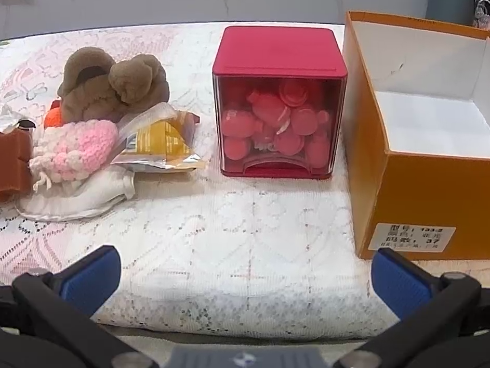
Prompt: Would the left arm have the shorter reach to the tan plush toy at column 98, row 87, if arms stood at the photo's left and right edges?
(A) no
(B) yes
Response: B

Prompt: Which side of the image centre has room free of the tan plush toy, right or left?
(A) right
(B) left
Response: A

